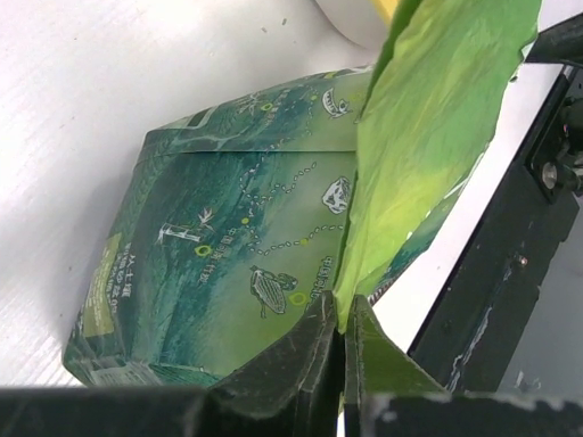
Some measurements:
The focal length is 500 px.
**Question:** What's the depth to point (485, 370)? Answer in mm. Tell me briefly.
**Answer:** From the viewpoint of this photo, point (485, 370) is 471mm away.

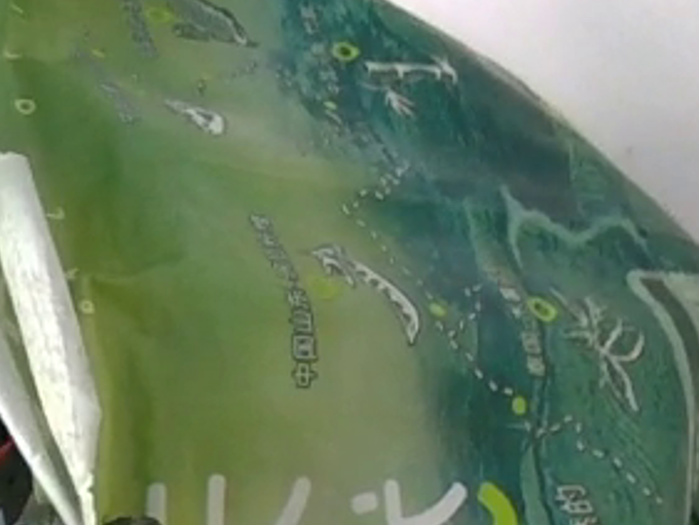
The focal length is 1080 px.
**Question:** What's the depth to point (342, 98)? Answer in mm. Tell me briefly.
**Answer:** From the viewpoint of this photo, point (342, 98) is 227mm away.

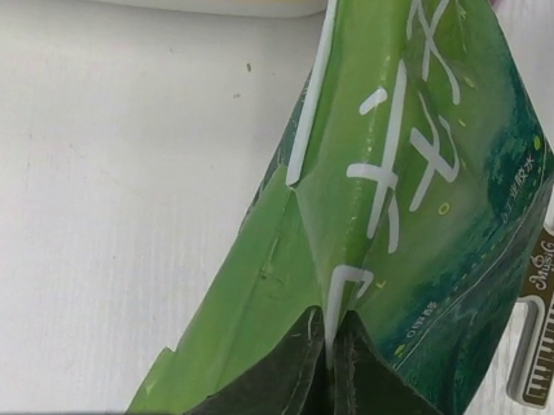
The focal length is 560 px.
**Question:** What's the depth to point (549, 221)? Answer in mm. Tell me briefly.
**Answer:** From the viewpoint of this photo, point (549, 221) is 296mm away.

